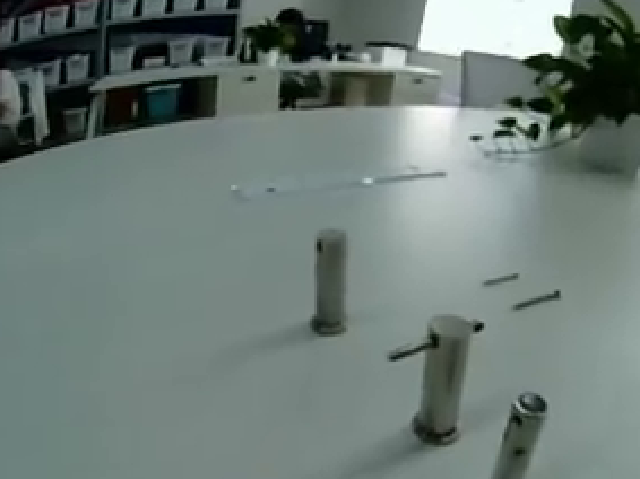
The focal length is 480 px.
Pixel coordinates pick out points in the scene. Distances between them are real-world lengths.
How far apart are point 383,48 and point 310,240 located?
12.245 ft

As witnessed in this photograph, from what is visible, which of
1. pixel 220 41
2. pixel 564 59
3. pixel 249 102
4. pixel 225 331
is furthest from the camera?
pixel 220 41

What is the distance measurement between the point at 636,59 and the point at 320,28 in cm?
338.6

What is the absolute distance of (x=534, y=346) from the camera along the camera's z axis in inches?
11.24

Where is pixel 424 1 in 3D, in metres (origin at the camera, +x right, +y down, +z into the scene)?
(0.785, -2.314, 4.172)

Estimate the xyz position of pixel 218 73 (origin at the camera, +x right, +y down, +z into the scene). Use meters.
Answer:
(-0.683, -1.003, 2.790)

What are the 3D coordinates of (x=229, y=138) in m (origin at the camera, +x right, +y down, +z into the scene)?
(-0.171, -0.180, 0.846)

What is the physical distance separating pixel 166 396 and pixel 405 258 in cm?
23.4

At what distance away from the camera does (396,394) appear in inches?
9.87

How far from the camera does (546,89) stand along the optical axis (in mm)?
828

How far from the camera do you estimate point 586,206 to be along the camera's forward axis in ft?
1.89

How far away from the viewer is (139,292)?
0.36 m

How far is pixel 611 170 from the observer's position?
80.8 cm

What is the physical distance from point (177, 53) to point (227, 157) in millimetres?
4632

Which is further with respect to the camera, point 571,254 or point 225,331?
point 571,254

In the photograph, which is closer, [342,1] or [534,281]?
[534,281]

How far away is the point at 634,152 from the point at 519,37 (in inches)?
112.34

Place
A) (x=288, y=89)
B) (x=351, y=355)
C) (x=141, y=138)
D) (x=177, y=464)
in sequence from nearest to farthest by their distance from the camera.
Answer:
(x=177, y=464) < (x=351, y=355) < (x=141, y=138) < (x=288, y=89)

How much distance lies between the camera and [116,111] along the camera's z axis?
4577 mm

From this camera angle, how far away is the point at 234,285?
0.37 metres

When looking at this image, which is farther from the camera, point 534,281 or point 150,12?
point 150,12

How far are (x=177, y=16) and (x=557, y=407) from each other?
5.35 m

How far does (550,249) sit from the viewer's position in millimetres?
432
